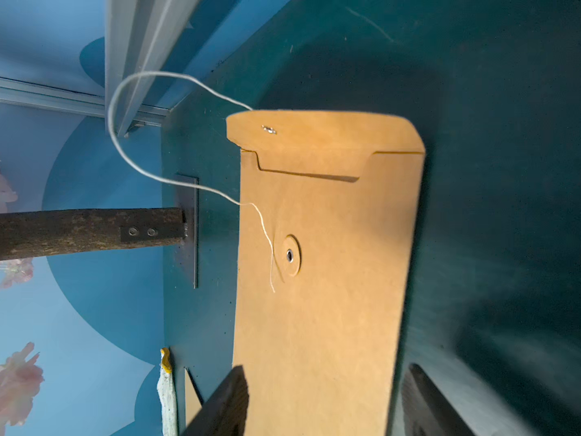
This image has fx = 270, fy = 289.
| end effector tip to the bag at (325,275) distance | 63 mm |
